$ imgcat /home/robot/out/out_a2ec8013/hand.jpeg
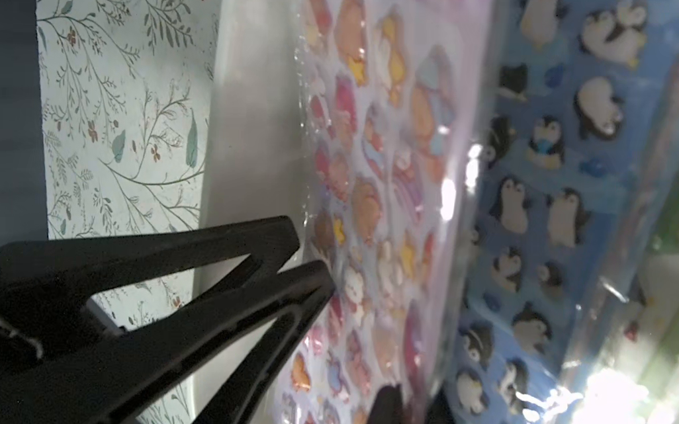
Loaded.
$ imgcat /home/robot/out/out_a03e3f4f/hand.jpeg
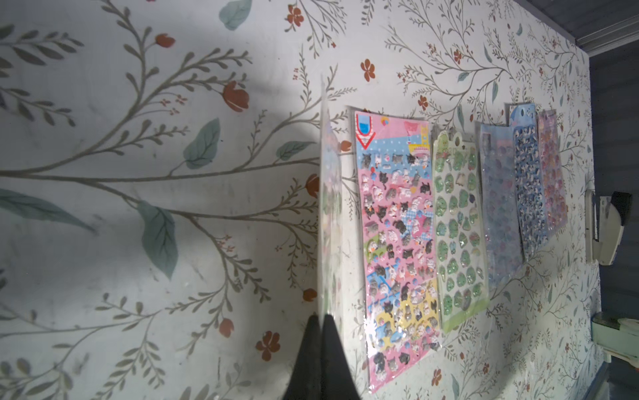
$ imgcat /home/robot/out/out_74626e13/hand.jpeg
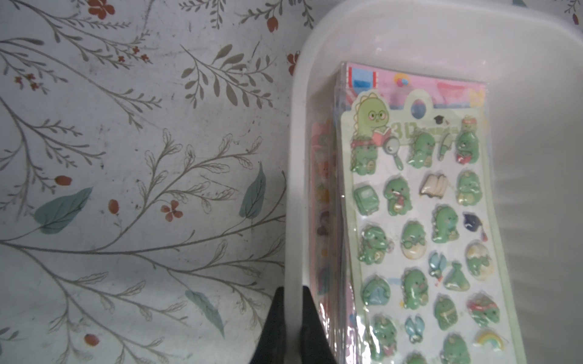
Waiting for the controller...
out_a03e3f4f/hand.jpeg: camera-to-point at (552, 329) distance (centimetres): 38.7
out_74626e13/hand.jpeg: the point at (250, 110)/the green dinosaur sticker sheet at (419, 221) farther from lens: point at (250, 110)
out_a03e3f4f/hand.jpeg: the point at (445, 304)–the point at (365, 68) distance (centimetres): 23.5
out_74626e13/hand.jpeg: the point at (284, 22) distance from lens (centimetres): 14.4
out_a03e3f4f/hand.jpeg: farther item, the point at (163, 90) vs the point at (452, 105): point at (452, 105)
